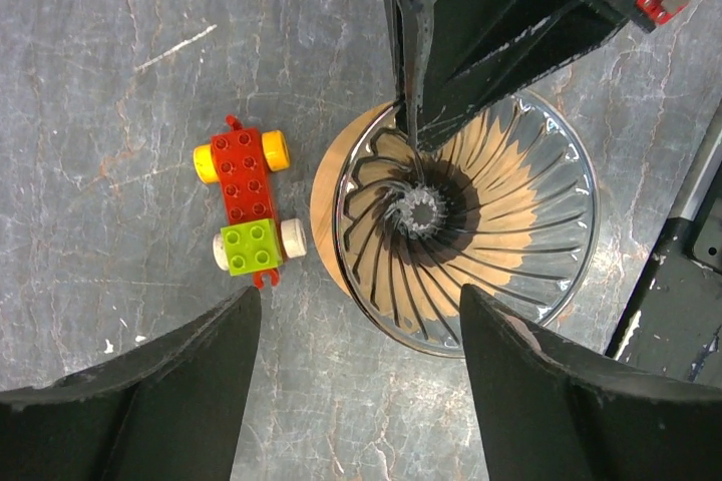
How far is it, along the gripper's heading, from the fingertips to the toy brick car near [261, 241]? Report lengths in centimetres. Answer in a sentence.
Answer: The gripper's remaining advance to be level with the toy brick car near [261, 241] is 9.7 cm.
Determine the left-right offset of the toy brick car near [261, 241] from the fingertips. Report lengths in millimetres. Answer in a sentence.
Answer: The side offset from the fingertips to the toy brick car near [261, 241] works out to 63 mm to the left.
